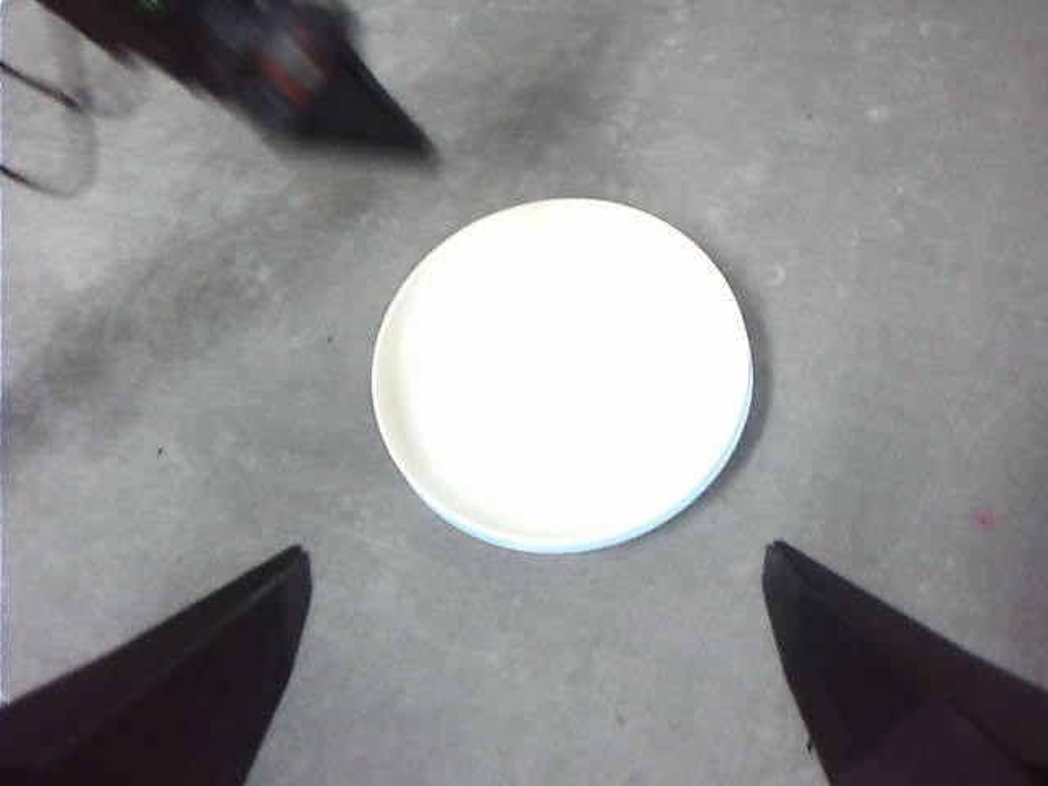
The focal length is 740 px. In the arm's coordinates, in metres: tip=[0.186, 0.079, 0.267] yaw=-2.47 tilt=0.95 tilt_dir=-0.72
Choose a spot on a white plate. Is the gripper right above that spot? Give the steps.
White plate: pixel (562, 372)
Going straight down, the gripper lands at: (670, 745)
Error right in the picture: about -0.042 m
Error up in the picture: about 0.193 m
Picture right, in the arm's axes = (cos(yaw), sin(yaw)) = (cos(-2.47), sin(-2.47)) = (-0.783, -0.622)
Picture up, in the arm's axes = (-sin(yaw), cos(yaw)) = (0.622, -0.783)
Move = error right * picture right + error up * picture up = -0.042 * (-0.783, -0.622) + 0.193 * (0.622, -0.783) = (0.153, -0.125) m
Target = tip + move = (0.186, 0.079) + (0.153, -0.125) = (0.339, -0.046) m
Length of the move = sqrt(0.153^2 + (-0.125)^2) = 0.198 m
Lined up (within 0.02 m)? 0.198 >= 0.02, so no
